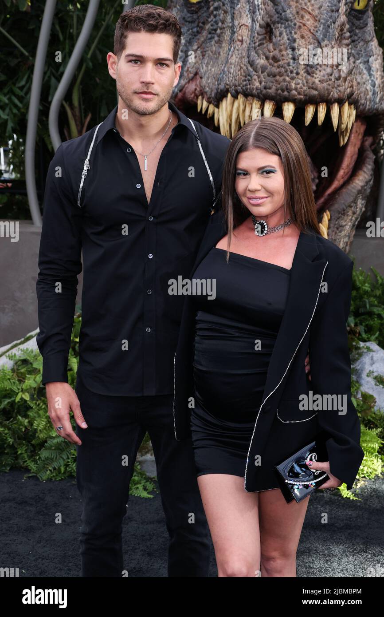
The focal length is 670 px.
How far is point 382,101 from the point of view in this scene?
4.25 meters

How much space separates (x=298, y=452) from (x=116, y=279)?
3.16 ft

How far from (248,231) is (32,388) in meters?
3.27

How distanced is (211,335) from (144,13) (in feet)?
4.11

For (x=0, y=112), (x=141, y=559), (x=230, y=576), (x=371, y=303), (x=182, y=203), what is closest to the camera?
(x=230, y=576)

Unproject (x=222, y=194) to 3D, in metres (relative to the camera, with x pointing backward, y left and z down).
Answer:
(-2.44, -0.11, -0.41)

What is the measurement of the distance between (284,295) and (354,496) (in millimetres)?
2501

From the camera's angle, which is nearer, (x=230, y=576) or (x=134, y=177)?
(x=230, y=576)

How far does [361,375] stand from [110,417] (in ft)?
9.82

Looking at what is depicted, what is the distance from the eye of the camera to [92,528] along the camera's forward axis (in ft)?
9.05

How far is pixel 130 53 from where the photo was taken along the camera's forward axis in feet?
8.34

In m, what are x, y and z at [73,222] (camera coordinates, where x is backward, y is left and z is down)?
(-2.69, 0.47, -0.34)

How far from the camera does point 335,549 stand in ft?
12.0

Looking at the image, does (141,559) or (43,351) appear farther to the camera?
(141,559)

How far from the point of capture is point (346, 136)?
158 inches

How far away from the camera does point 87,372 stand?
2.75m

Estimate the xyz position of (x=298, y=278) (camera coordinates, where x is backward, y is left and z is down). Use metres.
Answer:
(-2.25, -0.35, -0.10)

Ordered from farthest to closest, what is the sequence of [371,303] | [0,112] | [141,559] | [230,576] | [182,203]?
[0,112] → [371,303] → [141,559] → [182,203] → [230,576]

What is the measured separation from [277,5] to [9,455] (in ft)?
11.4

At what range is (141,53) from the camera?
253 cm

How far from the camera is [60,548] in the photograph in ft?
12.0

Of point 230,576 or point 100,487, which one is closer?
point 230,576

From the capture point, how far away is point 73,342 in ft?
18.9
